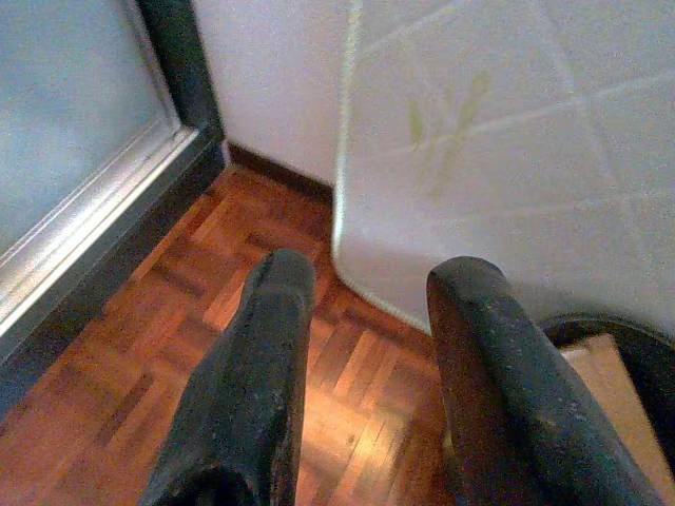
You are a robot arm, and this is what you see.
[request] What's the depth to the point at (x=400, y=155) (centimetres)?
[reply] around 46.3 cm
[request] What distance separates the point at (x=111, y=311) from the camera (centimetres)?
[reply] around 76.5 cm
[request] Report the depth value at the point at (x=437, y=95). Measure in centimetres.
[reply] around 38.8 cm
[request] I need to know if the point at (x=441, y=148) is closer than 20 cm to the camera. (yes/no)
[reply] no
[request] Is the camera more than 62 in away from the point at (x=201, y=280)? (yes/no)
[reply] no
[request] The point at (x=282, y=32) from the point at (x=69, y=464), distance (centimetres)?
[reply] around 69.7 cm
